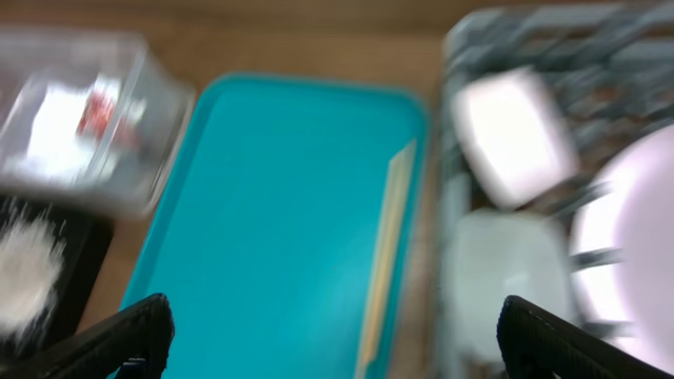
Tell me the along-axis distance from the gripper's tips to the grey dish rack seen at (597, 47). (in millimetres)
289 mm
Find the left/right offset of the grey dish rack seen at (597, 47) relative to the tips of the gripper. (in millimetres)
256 mm right
quick one: wrist camera frame, up or down for the fingers to point at the grey dish rack seen at (597, 47)
Up
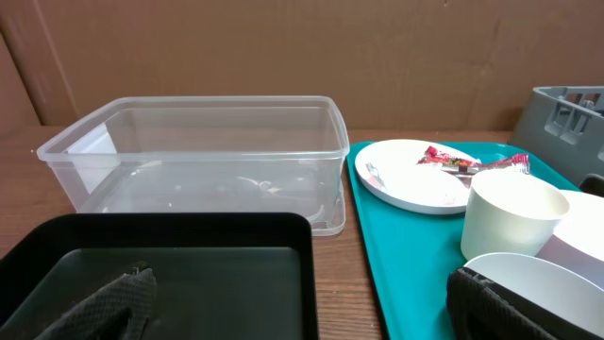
Tell me the along-axis distance from the gripper's tips to the black tray seen at (229, 260). (in millimetres)
171 mm
Find the left/right offset of the cup seen at (497, 212) relative to the tips of the gripper. (in millimetres)
165 mm right
